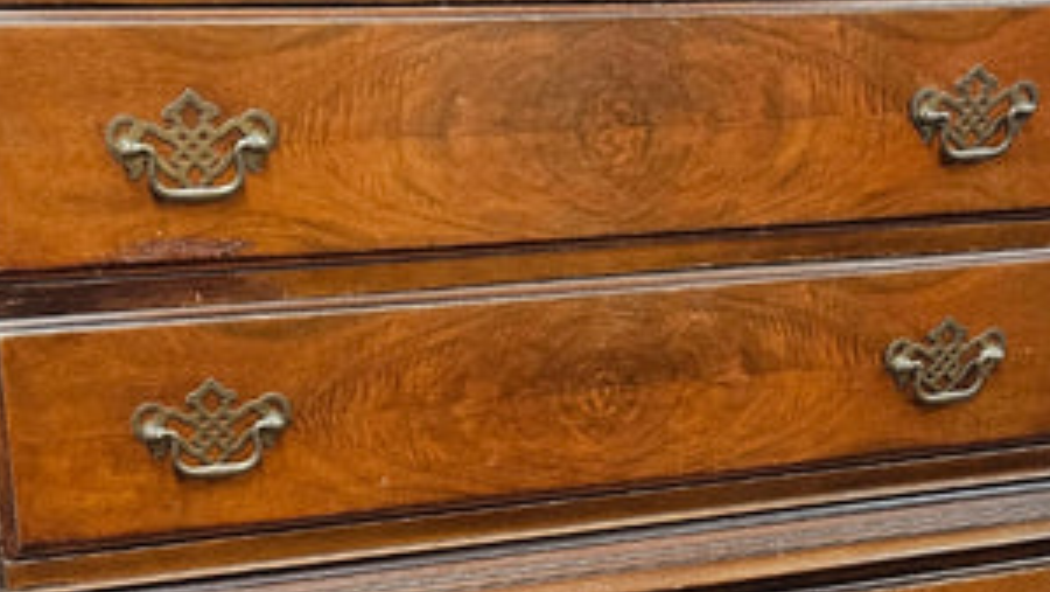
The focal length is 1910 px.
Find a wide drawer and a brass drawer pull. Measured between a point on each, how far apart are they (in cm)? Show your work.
Wide drawer: at (533, 127), depth ≈ 127.2 cm
Brass drawer pull: at (194, 148), depth ≈ 119.0 cm
Difference in the image plane ≈ 21.5 cm
Depth difference = 127.2 - 119.0 = 8.2 cm
Total distance = sqrt(difference in the image plane^2 + depth difference^2) = sqrt(21.5^2 + 8.2^2) = 23.0 cm
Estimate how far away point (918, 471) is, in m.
1.480
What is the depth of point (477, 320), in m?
1.306
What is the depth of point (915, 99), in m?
1.359
